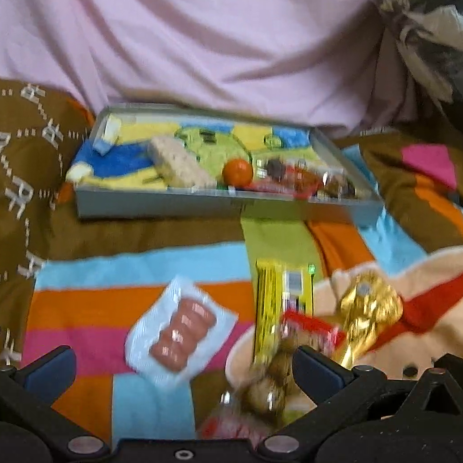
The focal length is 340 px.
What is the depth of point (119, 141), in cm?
45.6
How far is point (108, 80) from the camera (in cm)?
45.4
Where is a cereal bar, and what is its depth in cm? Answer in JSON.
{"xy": [181, 166], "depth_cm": 35.9}
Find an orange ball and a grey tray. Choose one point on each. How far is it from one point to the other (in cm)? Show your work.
Orange ball: at (237, 171), depth ≈ 36.5 cm
Grey tray: at (162, 206), depth ≈ 33.0 cm
Offset in the image plane ≈ 9.5 cm
Depth offset = 36.5 - 33.0 = 3.5 cm
Distance = √(offset in the image plane² + depth offset²) = √(9.5² + 3.5²) = 10.1 cm
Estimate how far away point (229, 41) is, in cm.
44.0
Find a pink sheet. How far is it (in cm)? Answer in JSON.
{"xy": [181, 35], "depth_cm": 43.9}
